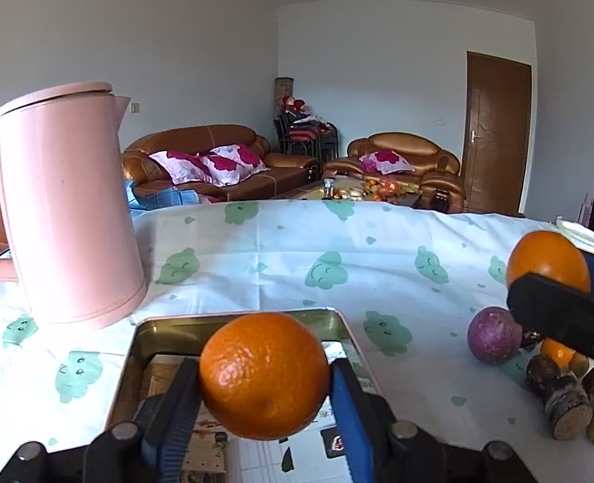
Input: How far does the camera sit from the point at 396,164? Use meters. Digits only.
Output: 3.37
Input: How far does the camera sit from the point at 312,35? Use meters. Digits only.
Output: 4.06
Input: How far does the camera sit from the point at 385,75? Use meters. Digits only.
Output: 3.88
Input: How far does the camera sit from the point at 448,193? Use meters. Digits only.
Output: 3.09
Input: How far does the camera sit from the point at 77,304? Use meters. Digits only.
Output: 0.26
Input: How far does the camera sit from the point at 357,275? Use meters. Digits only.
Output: 0.38
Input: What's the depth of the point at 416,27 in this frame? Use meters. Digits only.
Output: 3.49
